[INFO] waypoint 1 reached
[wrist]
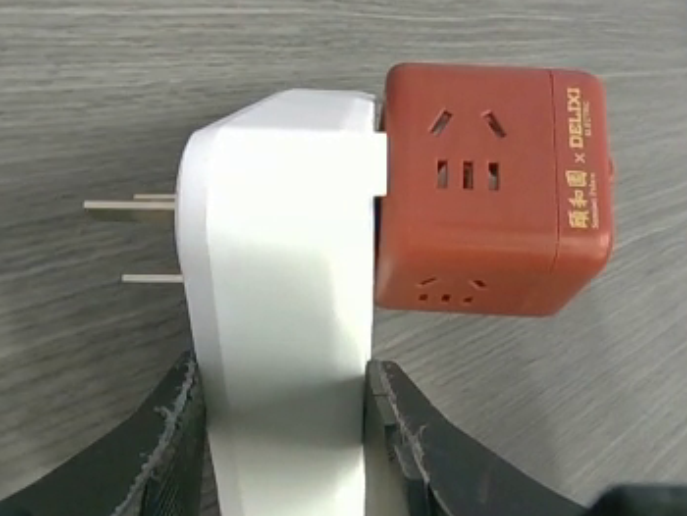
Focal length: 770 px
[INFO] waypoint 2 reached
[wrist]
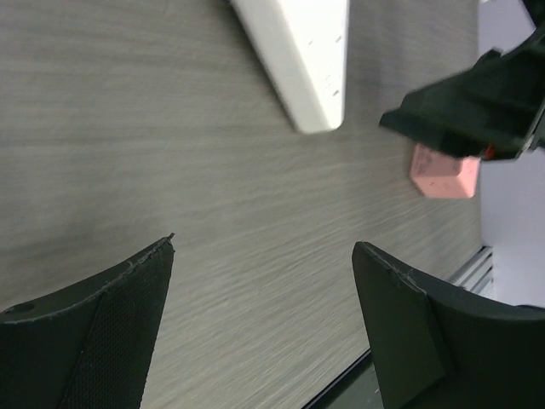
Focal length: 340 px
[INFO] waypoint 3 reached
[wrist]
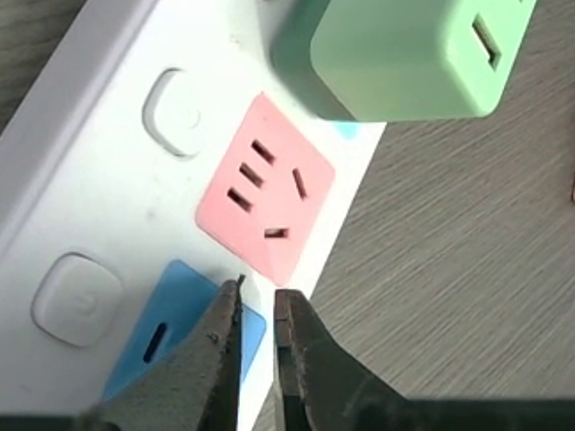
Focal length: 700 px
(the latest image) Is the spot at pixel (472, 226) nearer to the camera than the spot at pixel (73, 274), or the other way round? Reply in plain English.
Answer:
Between the spot at pixel (73, 274) and the spot at pixel (472, 226), the one that comes first in depth is the spot at pixel (73, 274).
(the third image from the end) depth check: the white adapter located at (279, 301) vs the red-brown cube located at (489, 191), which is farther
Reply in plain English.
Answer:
Of the white adapter located at (279, 301) and the red-brown cube located at (489, 191), the one with the larger depth is the red-brown cube.
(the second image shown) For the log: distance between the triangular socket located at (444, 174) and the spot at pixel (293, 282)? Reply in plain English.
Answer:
The actual distance between the triangular socket located at (444, 174) and the spot at pixel (293, 282) is close to 23.6 centimetres.
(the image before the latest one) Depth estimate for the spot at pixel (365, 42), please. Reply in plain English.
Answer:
The depth at the spot at pixel (365, 42) is 33.8 centimetres.
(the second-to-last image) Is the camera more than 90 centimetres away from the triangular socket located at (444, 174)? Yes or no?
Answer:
no
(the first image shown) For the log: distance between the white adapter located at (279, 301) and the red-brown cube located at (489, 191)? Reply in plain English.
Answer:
Straight-line distance, the white adapter located at (279, 301) to the red-brown cube located at (489, 191): 7.5 centimetres.
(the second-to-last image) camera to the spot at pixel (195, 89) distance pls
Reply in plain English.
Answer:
Relative to the camera, the spot at pixel (195, 89) sits at a depth of 20.4 centimetres.
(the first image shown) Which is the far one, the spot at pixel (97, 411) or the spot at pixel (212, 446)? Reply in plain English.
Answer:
Between the spot at pixel (97, 411) and the spot at pixel (212, 446), the one lying at greater depth is the spot at pixel (97, 411).
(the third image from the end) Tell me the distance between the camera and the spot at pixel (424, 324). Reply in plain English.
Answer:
In camera coordinates, the spot at pixel (424, 324) has a depth of 28.0 centimetres.
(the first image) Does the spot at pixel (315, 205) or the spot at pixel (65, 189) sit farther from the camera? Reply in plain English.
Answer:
Looking at the spot at pixel (315, 205) and the spot at pixel (65, 189), the one further back is the spot at pixel (65, 189).
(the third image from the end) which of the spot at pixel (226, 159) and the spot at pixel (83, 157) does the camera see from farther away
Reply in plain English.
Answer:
From the camera's viewpoint, the farther of the spot at pixel (226, 159) and the spot at pixel (83, 157) is the spot at pixel (83, 157).
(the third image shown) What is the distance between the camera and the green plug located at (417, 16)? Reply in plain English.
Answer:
The green plug located at (417, 16) appears at a camera distance of 13.1 centimetres.
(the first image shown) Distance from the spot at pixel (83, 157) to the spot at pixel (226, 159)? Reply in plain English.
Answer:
The 3D distance between the spot at pixel (226, 159) and the spot at pixel (83, 157) comes to 9.1 centimetres.
